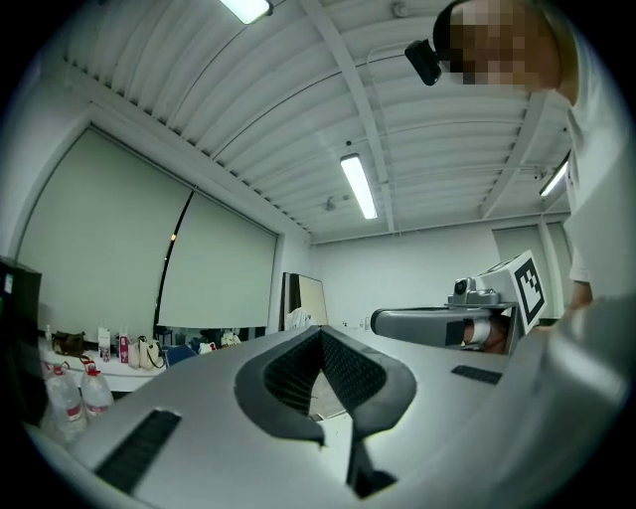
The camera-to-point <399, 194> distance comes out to 7.3 ft.
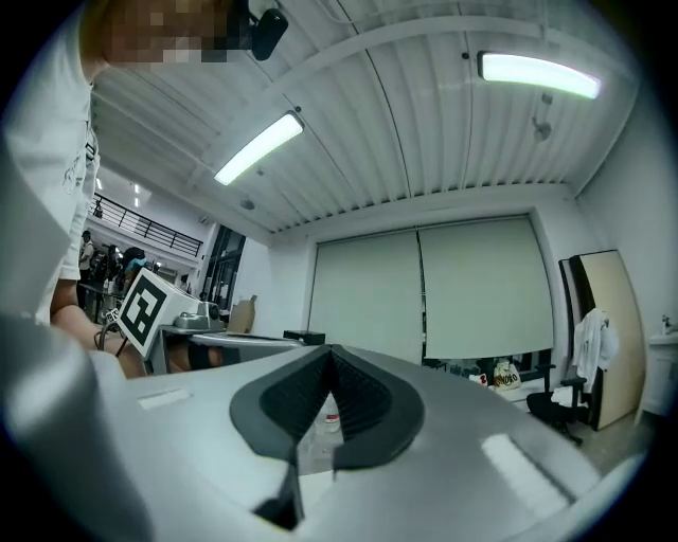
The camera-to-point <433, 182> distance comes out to 5.9 ft.
